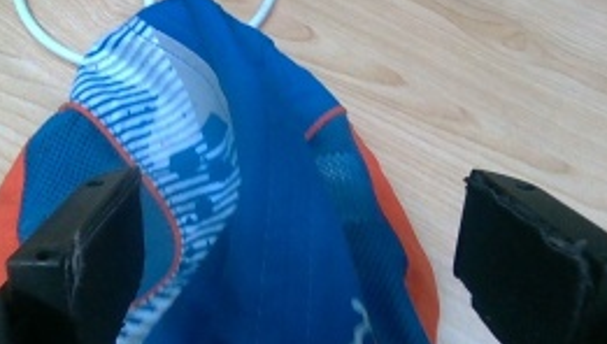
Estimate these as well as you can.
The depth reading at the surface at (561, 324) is 7.6cm.
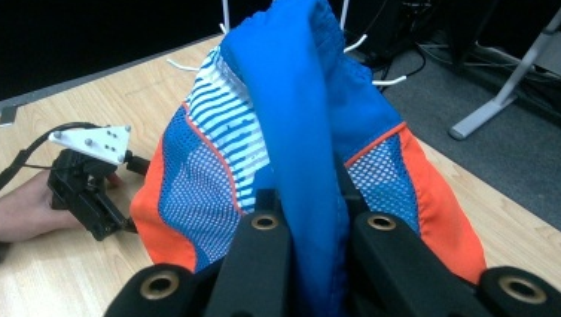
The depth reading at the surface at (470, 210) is 46.1cm.
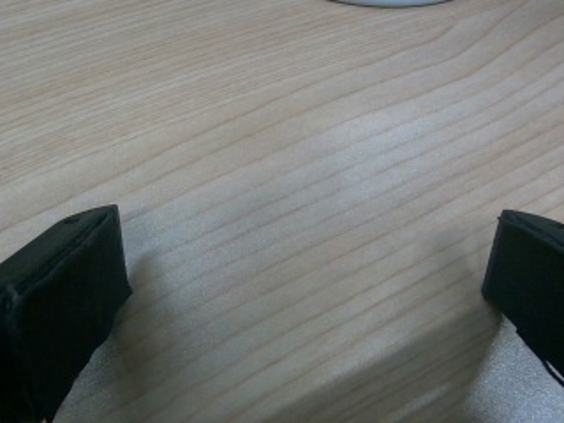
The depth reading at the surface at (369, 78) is 12.6cm.
